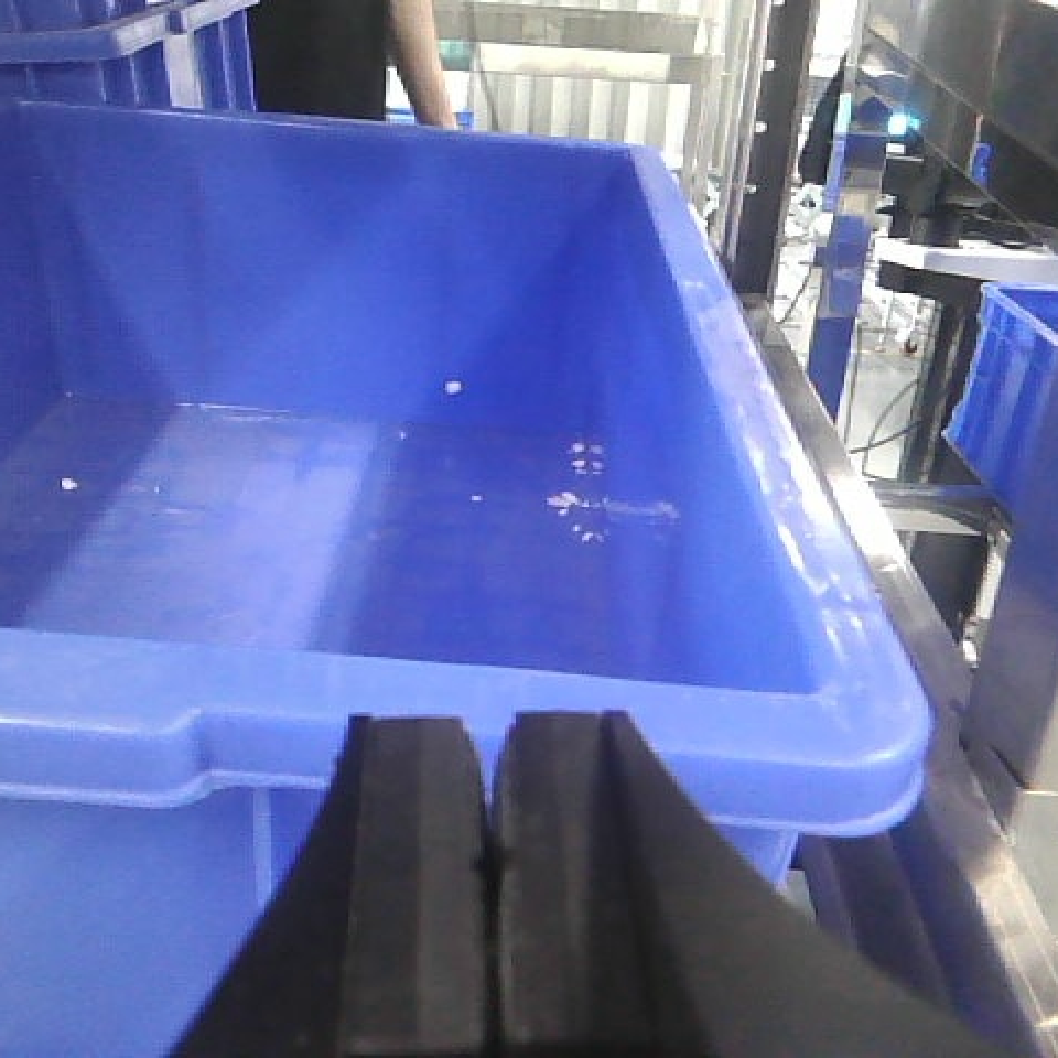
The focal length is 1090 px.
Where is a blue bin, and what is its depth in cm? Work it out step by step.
Pixel: (999, 417)
Endpoints: (981, 476), (1029, 288)
Size in the image = √((1029 − 981)² + (476 − 288)²) = 194 px
True size ≈ 18.2 cm
Depth = focal length × true size ÷ size in the image = 1090 × 18.2 ÷ 194 = 102.3 cm
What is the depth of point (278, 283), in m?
0.614
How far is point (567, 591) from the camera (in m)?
0.497
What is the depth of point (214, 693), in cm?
16.7
